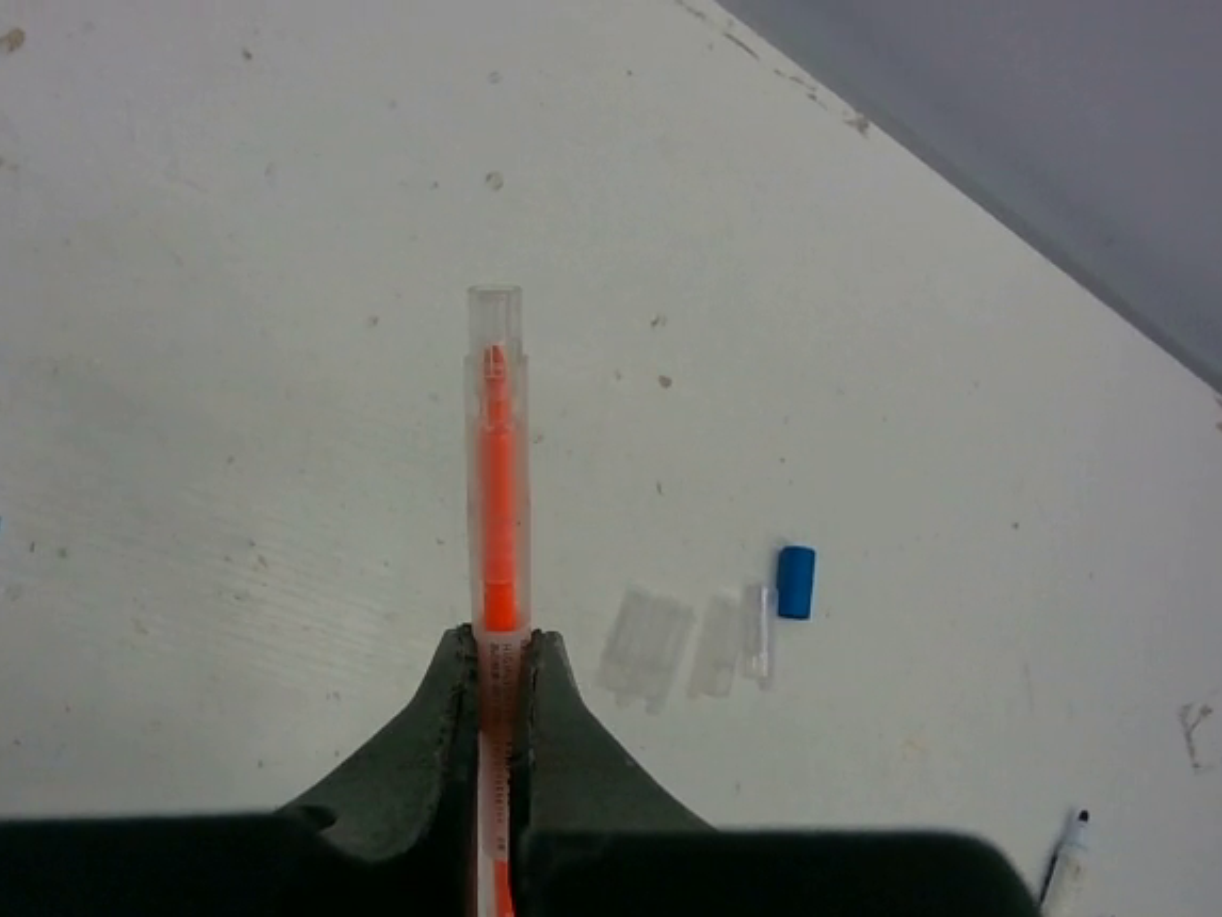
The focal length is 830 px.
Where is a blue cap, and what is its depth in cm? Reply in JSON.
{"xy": [794, 559], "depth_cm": 36.7}
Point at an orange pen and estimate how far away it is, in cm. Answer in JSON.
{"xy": [500, 303], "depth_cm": 32.4}
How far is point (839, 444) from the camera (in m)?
0.41
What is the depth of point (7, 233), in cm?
24.7
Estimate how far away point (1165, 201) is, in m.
0.50
